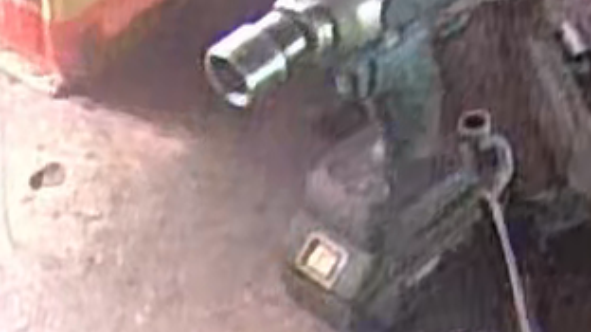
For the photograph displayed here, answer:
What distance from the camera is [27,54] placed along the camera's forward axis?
1.04 meters

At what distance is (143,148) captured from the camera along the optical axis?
1.02 m

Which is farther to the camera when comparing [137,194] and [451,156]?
[137,194]

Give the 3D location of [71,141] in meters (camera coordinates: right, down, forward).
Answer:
(-0.161, -0.018, 1.015)

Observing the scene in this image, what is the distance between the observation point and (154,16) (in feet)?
3.43

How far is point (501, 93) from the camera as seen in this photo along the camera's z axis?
954 mm

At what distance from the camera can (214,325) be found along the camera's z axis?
885 mm

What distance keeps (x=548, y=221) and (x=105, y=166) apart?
315mm

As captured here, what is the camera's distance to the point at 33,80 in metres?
1.05

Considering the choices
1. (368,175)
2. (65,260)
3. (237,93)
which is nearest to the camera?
(237,93)

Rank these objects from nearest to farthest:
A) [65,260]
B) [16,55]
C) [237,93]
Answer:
[237,93]
[65,260]
[16,55]

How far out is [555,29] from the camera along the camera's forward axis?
105.3 centimetres

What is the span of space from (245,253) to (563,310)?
20.5 cm

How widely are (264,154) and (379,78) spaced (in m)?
0.23

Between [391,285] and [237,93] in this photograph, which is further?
[391,285]

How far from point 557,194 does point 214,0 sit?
28.6 cm

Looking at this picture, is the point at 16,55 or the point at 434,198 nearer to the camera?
the point at 434,198

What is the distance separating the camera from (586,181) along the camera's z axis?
2.997 ft

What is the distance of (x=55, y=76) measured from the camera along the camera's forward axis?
1038 mm

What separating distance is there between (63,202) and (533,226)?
315 mm

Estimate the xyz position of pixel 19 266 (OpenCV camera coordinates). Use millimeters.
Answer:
(-181, 66, 932)

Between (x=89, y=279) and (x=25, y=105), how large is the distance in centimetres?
19.0

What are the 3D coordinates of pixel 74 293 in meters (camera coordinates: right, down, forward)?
(-0.143, 0.082, 0.917)
